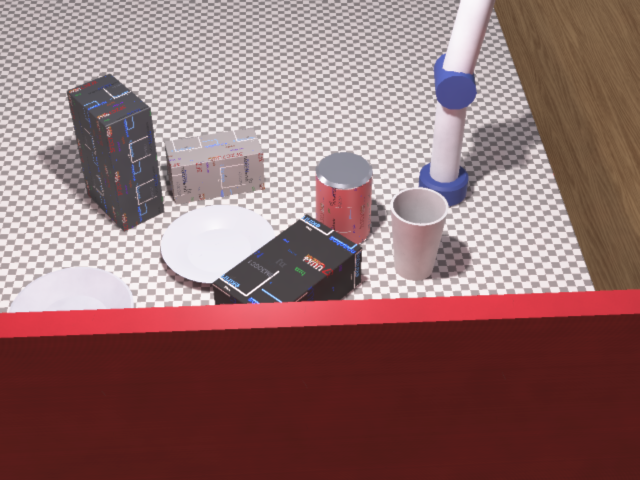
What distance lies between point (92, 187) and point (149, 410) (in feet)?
2.578

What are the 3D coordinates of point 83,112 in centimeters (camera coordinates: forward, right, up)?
(126.5, -30.2, 16.3)

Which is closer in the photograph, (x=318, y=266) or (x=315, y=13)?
(x=318, y=266)

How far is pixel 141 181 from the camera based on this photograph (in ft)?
4.311

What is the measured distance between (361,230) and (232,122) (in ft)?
1.102

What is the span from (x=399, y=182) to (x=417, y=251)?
21.3 centimetres

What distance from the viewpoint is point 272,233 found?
1.318m

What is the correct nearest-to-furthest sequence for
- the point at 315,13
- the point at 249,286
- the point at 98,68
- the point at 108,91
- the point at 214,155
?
the point at 249,286 → the point at 108,91 → the point at 214,155 → the point at 98,68 → the point at 315,13

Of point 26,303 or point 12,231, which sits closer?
point 26,303

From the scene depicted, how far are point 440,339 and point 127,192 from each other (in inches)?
31.08

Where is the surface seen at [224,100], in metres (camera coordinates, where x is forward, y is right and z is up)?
(1.572, -0.151, 0.221)

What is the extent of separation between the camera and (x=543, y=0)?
3464 mm

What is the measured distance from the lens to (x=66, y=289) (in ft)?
4.111

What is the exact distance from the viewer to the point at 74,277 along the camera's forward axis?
49.55 inches

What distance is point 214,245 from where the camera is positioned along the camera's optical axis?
132.1 centimetres

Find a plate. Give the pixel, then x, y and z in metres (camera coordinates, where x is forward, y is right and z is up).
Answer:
[213,241], at (1.326, -0.142, -0.002)

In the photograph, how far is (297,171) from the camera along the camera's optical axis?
144.2cm

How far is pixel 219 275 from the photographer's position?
1270 mm
